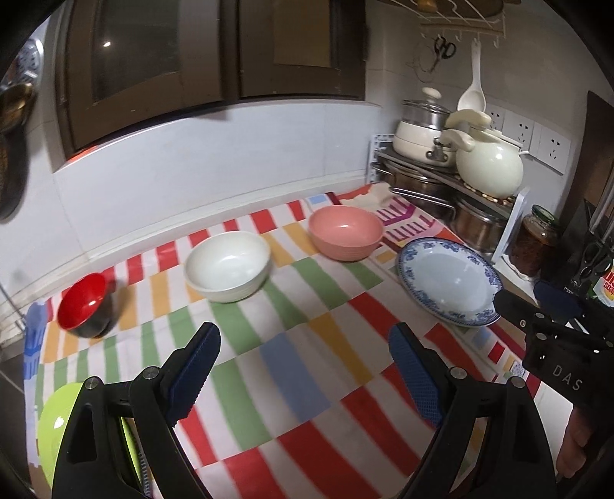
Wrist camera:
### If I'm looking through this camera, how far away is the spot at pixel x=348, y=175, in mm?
~568 millimeters

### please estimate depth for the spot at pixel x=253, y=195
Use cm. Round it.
~47 centimeters

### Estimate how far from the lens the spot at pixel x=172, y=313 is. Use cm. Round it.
~30 centimeters

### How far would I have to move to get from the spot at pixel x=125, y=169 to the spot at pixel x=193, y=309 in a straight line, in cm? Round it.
~28 centimeters

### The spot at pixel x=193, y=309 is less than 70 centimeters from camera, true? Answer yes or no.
yes

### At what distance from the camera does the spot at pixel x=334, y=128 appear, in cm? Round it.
~47 centimeters

